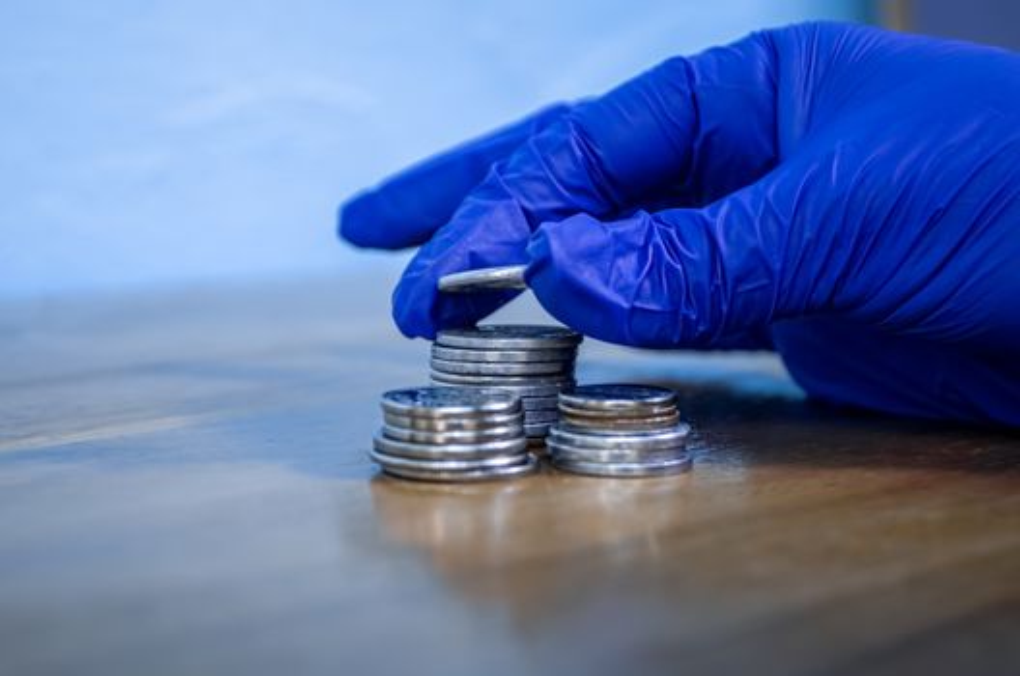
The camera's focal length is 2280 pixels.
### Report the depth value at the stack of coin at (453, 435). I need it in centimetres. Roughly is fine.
35

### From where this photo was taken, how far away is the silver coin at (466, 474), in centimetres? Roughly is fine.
35

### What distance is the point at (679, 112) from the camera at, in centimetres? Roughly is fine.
43

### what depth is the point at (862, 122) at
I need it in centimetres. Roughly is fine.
38

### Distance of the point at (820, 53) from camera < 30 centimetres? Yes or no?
No

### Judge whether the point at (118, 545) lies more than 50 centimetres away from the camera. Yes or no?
No

